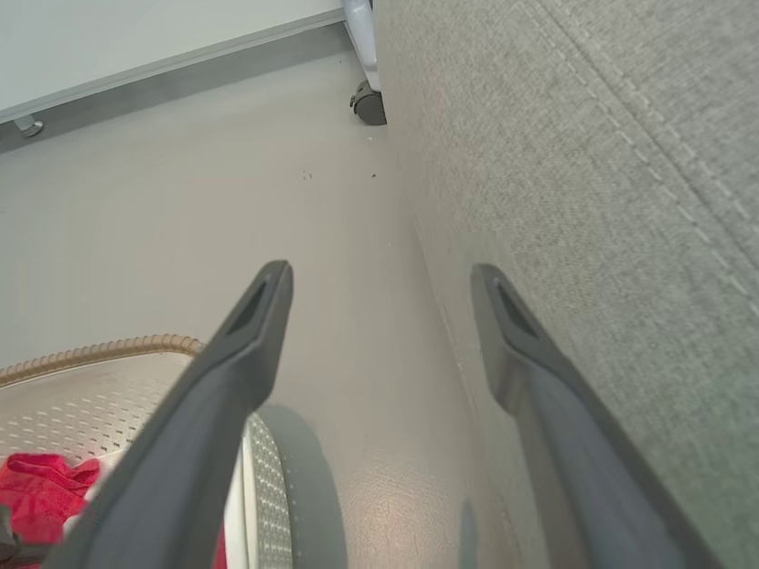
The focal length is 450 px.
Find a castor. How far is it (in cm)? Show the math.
Pixel: (369, 104)
Edges: (362, 82), (371, 125)
Apparent size = sqrt((371 - 362)^2 + (125 - 82)^2) = 44 px
Actual size ≈ 5.7 cm
Distance from the camera = focal length * actual size / apparent size = 450 * 5.7 / 44 = 58.3 cm
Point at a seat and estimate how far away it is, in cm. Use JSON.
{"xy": [647, 140], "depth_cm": 11.0}
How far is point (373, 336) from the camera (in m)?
0.439
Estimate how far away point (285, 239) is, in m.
0.530
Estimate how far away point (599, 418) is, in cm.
6.9
